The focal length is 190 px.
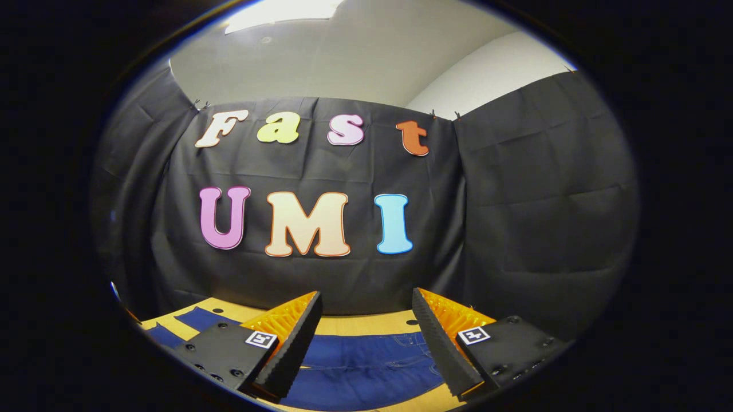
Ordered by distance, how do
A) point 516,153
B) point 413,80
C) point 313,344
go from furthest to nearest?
point 413,80 → point 516,153 → point 313,344

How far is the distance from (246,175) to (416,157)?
0.74 m

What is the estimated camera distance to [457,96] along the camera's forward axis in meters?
1.11

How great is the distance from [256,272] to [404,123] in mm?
981

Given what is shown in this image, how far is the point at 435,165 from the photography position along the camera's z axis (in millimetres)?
840

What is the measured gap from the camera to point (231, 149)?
1.783 feet

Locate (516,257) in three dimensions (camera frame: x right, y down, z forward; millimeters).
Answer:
(667, 237, 588)

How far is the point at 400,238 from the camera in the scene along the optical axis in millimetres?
736

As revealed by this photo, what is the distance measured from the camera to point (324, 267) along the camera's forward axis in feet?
2.02

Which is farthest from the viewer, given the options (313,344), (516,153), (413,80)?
(413,80)

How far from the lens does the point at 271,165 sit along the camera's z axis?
58.4 cm

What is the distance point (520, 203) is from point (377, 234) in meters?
0.67

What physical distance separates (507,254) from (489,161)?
53.3 cm

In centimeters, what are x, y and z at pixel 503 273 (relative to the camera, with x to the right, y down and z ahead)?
(63.7, 33.4, 63.2)

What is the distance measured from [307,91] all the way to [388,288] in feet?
7.57

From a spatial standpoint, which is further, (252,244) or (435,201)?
(435,201)

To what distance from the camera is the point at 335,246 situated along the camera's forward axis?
2.093 ft

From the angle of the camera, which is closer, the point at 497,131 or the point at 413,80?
the point at 497,131

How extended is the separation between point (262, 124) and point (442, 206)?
3.015 ft

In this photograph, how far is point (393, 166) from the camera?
0.76 m

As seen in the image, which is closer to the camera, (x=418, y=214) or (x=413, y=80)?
(x=418, y=214)

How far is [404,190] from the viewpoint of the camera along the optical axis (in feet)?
2.50

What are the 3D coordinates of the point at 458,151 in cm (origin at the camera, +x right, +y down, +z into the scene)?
(53.1, -39.1, 91.8)
